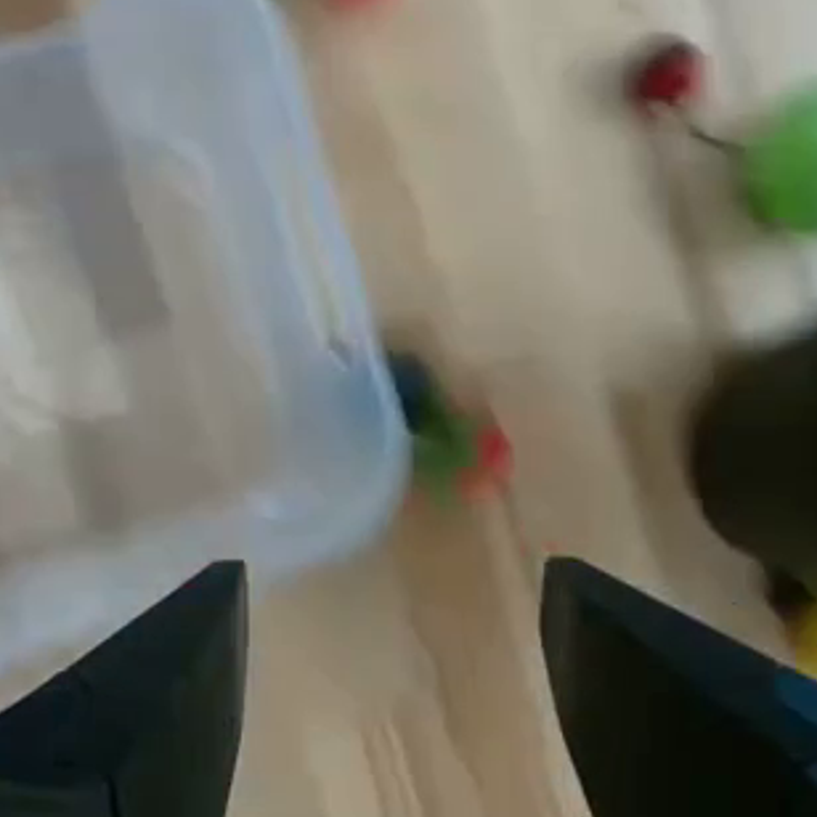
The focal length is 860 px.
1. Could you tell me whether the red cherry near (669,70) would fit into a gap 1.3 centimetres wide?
No
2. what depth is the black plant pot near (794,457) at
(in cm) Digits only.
25.1
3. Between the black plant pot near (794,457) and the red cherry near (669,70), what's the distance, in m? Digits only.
0.147
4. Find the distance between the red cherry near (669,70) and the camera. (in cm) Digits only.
30.2
